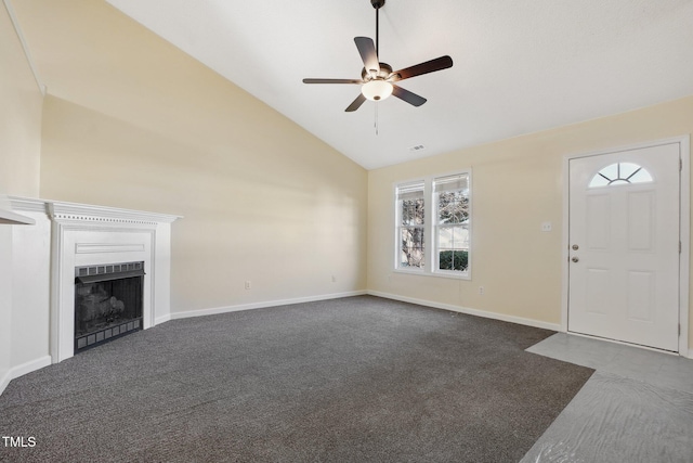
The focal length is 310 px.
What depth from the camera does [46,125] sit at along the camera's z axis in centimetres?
339

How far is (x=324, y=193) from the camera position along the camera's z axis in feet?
19.0

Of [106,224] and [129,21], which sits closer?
[106,224]

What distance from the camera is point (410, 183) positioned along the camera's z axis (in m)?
5.71

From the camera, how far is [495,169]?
451 centimetres

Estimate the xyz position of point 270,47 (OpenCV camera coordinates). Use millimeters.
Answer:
(-937, -2259, 3834)

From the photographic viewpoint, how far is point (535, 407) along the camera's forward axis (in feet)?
6.79

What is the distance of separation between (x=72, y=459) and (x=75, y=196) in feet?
10.0

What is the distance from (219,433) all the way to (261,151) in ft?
13.6

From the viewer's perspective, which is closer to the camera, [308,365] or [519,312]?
[308,365]

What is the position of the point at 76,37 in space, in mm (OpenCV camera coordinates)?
(-3111, -2232, 3598)

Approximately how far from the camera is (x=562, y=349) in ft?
10.5

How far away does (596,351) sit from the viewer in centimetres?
316

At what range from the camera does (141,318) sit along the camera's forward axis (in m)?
3.72

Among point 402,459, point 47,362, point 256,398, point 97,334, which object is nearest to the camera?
point 402,459

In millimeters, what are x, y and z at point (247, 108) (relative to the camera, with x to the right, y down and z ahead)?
(-1554, -1919, 4898)

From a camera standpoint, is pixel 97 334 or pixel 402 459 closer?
pixel 402 459

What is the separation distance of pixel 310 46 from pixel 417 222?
11.0 ft

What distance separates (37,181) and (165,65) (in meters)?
2.08

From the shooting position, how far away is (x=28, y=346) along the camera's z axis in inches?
99.8

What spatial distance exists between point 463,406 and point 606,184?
3.13 m

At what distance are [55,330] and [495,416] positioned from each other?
3.58m

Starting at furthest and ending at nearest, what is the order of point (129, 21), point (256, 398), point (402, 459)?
point (129, 21)
point (256, 398)
point (402, 459)
